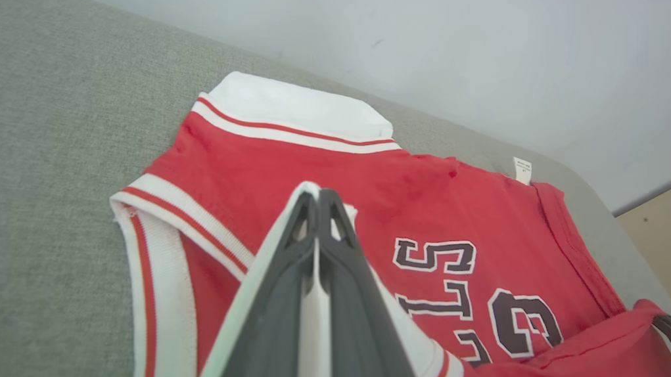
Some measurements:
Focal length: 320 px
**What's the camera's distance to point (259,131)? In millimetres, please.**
approx. 203 mm

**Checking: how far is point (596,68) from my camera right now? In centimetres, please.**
approx. 60.3 cm

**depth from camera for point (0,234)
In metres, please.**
approx. 0.110 m

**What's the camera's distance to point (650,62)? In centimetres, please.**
approx. 61.3 cm

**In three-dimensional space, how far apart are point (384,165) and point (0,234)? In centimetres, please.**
approx. 22.0 cm

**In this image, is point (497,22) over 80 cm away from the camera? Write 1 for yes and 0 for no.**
0

